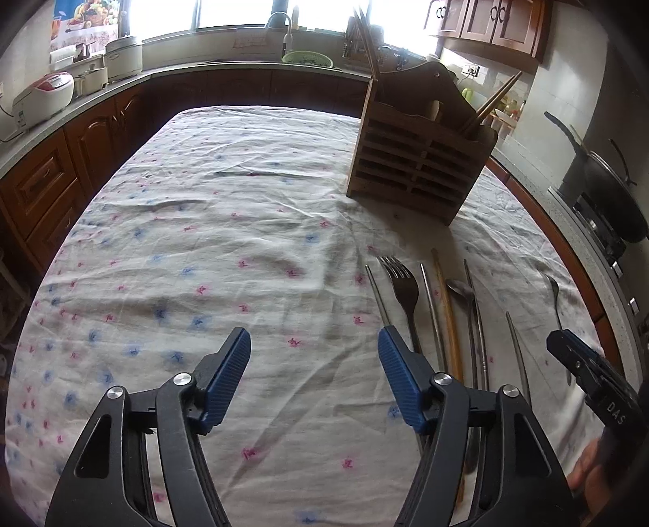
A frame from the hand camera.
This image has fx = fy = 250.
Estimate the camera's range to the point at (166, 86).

about 95.1 centimeters

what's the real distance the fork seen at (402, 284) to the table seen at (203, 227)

about 18.7 centimeters

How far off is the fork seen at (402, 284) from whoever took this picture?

about 20.7 centimeters

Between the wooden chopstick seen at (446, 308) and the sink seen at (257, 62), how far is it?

about 141.2 centimeters

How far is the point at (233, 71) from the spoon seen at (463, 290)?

about 140.7 centimeters

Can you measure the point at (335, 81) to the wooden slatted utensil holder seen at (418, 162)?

about 119.7 centimeters

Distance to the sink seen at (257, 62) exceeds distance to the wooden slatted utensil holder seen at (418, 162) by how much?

about 73.3 centimeters

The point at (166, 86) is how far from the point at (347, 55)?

about 113.8 centimeters

